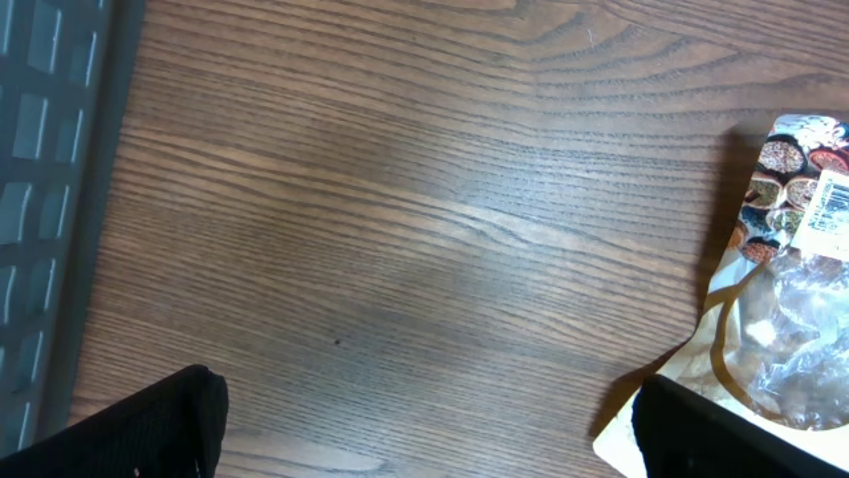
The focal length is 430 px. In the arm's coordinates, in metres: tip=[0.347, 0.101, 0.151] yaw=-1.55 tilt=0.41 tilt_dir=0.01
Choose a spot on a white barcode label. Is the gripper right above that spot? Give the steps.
White barcode label: pixel (820, 238)
Where the gripper would land: (423, 286)
Offset right in the picture ≈ 0.190 m
Offset up in the picture ≈ 0.032 m
Picture right, in the arm's axes = (cos(yaw), sin(yaw)) = (cos(-1.55), sin(-1.55)) = (0.021, -1.000)
Picture up, in the arm's axes = (-sin(yaw), cos(yaw)) = (1.000, 0.021)
Move = offset right × picture right + offset up × picture up = 0.190 × (0.021, -1.000) + 0.032 × (1.000, 0.021) = (0.036, -0.189) m
Goal = tip + move = (0.347, 0.101) + (0.036, -0.189) = (0.383, -0.088) m
Length of the move = √(0.036² + (-0.189)²) = 0.192 m
Lined up (within 0.02 m)? 0.192 ≥ 0.02, so no
